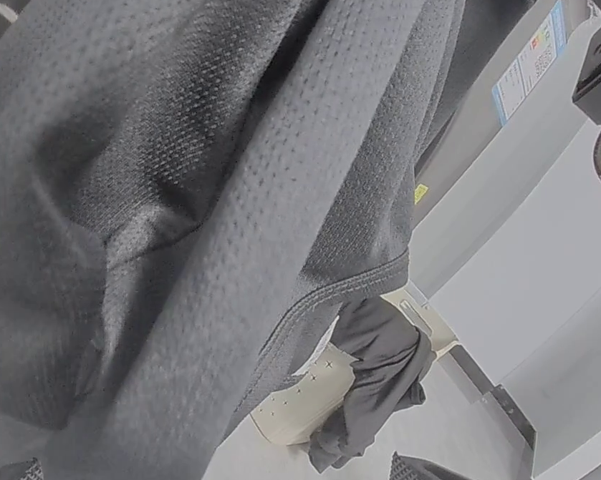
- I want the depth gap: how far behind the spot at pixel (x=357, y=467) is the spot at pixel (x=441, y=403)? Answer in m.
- Roughly 0.76 m.
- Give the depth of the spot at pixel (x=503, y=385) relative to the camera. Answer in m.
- Maybe 2.27 m.
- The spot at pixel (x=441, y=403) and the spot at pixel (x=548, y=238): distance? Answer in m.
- About 1.28 m apart.
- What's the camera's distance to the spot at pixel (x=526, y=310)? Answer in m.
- Approximately 2.19 m.
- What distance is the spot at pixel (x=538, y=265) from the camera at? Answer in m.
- I'd estimate 2.18 m.
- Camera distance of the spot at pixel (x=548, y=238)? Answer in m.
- 2.16 m, roughly.
